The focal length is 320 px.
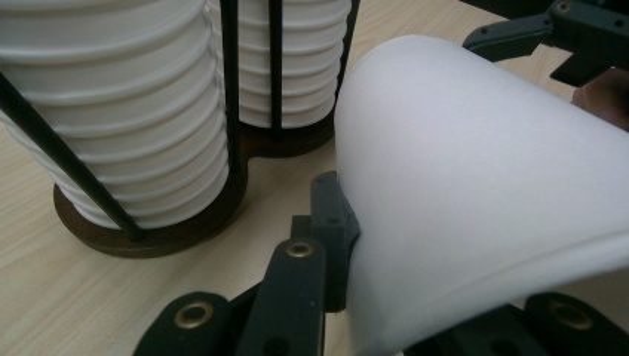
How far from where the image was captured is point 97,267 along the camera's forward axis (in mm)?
167

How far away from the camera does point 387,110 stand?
0.09 meters

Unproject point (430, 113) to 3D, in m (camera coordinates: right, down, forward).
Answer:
(0.029, -0.016, 0.080)

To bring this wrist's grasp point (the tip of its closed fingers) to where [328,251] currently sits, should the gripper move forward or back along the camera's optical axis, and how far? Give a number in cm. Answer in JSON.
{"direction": "back", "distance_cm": 3.4}

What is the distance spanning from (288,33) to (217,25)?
3.9cm

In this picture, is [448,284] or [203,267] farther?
[203,267]

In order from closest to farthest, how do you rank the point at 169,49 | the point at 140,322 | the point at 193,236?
1. the point at 169,49
2. the point at 140,322
3. the point at 193,236

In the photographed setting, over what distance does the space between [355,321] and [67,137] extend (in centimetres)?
11.4

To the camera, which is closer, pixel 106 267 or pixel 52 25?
pixel 52 25

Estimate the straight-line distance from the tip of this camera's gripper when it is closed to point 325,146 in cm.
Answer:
12.8

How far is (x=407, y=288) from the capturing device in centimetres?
6.2

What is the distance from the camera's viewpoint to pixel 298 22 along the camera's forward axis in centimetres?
16.5

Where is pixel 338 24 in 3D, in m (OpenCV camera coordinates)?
(0.014, -0.089, 0.185)

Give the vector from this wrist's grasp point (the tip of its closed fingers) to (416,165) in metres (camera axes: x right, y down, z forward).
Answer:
(0.013, -0.010, -0.040)

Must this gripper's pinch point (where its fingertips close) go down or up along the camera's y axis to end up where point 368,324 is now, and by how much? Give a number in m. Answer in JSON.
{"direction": "down", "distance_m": 0.024}

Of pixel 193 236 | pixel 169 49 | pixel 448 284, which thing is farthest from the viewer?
pixel 193 236

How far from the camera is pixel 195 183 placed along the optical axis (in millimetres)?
163

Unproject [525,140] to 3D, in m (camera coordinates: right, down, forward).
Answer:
(0.041, -0.007, 0.062)

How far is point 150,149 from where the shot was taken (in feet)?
0.42

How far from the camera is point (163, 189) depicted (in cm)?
14.9

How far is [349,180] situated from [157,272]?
0.13m

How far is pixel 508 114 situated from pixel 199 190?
0.14 meters

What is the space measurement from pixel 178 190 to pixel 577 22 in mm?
198

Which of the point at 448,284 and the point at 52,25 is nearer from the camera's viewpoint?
the point at 448,284

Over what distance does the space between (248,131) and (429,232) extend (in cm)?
17.6

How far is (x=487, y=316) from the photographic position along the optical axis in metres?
0.05

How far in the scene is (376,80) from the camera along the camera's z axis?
0.11 m
